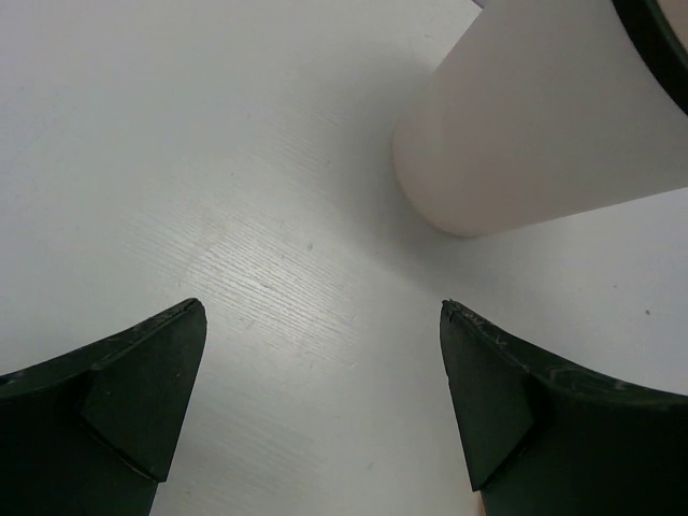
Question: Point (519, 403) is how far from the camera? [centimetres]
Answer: Approximately 8.4 cm.

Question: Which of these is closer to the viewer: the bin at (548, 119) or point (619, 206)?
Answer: The bin at (548, 119).

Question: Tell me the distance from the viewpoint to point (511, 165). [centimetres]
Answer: Approximately 27.4 cm.

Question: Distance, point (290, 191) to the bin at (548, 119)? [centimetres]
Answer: Approximately 20.9 cm.

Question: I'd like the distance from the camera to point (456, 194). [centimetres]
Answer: Approximately 33.9 cm.

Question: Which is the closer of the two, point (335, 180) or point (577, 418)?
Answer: Point (577, 418).

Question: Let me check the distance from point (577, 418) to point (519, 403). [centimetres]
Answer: Approximately 2.1 cm.

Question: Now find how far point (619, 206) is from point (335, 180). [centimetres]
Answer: Approximately 35.8 cm.

